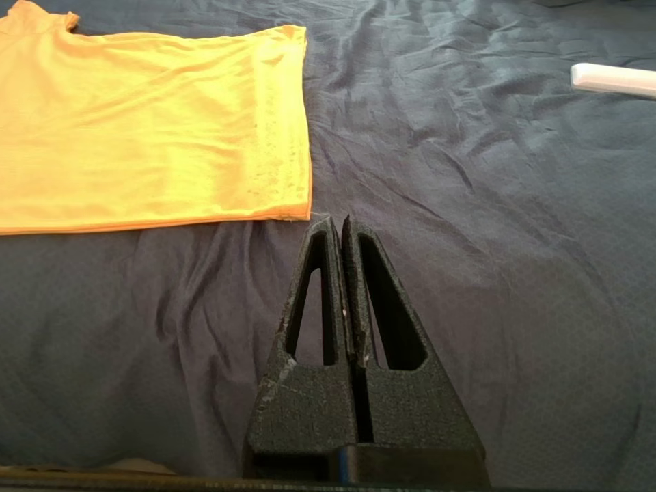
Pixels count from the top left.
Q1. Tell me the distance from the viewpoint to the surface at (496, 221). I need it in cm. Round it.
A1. around 32 cm

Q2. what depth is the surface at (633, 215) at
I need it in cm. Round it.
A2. around 32 cm

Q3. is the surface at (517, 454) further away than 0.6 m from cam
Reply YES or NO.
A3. NO

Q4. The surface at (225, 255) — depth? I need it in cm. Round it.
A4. around 31 cm

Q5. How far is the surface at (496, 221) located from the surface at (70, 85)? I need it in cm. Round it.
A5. around 50 cm

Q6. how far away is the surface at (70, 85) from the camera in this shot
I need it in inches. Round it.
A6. around 20 in

